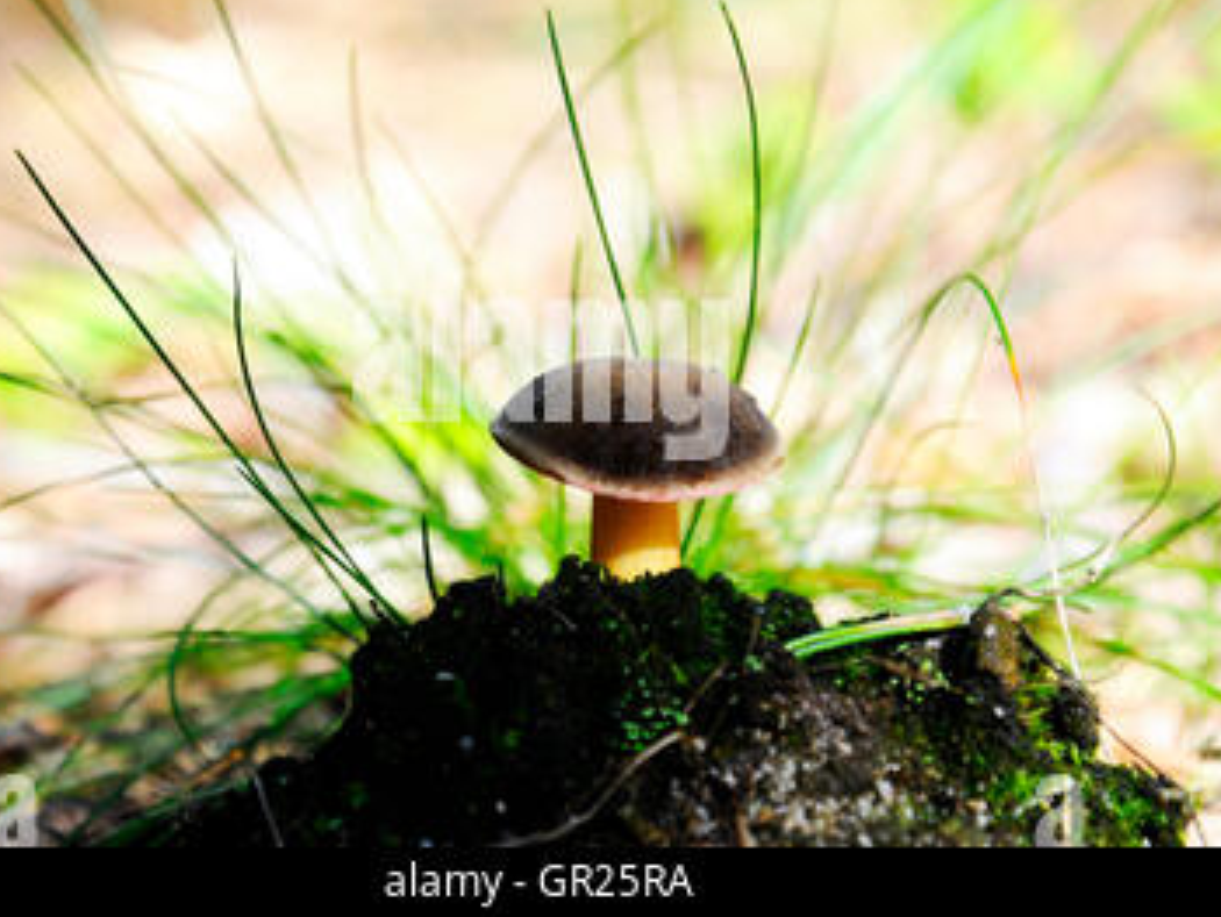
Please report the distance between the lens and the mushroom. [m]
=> 0.304
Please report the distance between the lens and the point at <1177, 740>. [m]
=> 0.380
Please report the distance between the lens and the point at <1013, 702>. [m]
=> 0.299
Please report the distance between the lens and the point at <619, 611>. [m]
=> 0.296
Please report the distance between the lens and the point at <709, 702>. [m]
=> 0.289
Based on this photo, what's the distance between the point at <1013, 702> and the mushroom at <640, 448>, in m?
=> 0.077
